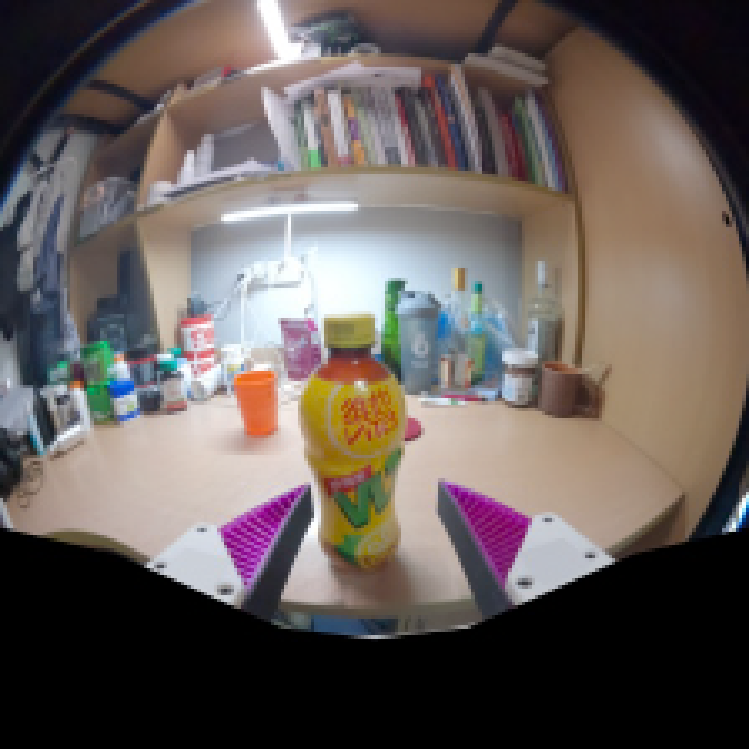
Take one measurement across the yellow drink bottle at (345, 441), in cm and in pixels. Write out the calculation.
True span ≈ 5.8 cm
Edges: (305, 441), (402, 441)
Span in the image = 402 − 305 = 97 px
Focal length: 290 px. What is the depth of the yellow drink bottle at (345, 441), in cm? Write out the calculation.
Distance = focal length × true span / span in the image = 290 × 5.8 / 97 = 17.3 cm
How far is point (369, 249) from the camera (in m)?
0.822
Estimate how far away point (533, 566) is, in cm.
6.3
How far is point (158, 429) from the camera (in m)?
0.437
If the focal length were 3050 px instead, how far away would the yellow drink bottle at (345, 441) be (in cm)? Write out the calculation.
Distance = focal length × true span / span in the image = 3050 × 5.8 / 97 = 182.4 cm
